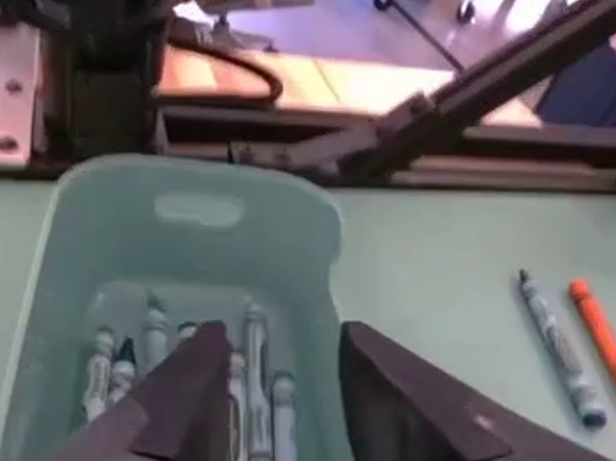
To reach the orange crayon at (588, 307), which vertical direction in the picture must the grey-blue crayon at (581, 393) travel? Up
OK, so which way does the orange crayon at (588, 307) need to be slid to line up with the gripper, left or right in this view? Left
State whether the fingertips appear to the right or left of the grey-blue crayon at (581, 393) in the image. Left
